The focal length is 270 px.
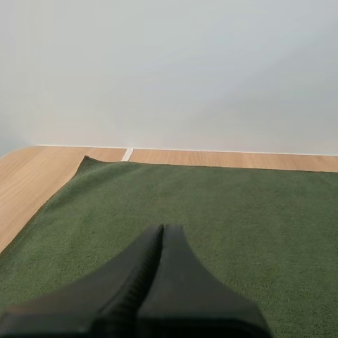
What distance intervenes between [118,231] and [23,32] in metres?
0.338

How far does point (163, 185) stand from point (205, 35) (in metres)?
0.226

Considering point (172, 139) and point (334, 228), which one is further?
point (172, 139)

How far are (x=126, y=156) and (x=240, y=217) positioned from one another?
0.240m

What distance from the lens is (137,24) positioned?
0.398 meters

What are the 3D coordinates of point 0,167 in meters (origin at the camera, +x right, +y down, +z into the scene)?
(-0.276, -0.003, 0.473)

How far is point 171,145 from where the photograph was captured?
1.632 ft

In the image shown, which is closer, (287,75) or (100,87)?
(287,75)

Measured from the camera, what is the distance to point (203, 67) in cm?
41.6

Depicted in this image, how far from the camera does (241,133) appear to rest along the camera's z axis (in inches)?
18.30

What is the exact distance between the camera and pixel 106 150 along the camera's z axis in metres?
0.507

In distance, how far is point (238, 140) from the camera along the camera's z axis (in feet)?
1.549

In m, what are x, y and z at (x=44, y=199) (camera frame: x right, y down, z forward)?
(-0.169, 0.042, 0.389)

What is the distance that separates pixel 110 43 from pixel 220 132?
0.224 m

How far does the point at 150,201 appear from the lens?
1.189 ft

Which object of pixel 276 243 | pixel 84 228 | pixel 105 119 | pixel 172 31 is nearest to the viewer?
pixel 276 243

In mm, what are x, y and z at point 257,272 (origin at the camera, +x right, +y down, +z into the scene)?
(86, 99, 256)

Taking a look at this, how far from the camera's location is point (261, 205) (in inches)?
13.49

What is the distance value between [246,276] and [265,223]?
0.082 meters

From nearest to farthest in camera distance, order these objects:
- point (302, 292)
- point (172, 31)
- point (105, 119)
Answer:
point (302, 292) → point (172, 31) → point (105, 119)

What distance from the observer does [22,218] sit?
357 mm

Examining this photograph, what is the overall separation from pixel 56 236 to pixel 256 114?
342 millimetres

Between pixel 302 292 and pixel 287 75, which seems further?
pixel 287 75
